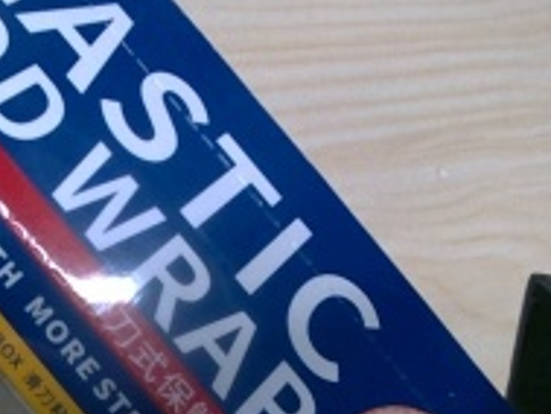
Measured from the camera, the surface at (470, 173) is 17.9 centimeters away.
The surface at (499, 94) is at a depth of 19.2 centimeters.
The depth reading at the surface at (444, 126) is 17.9 centimeters.
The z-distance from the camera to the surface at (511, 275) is 17.4 centimeters.
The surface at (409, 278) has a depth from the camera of 15.9 centimeters.
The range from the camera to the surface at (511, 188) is 18.3 centimeters.
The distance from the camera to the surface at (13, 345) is 6.5 centimeters.
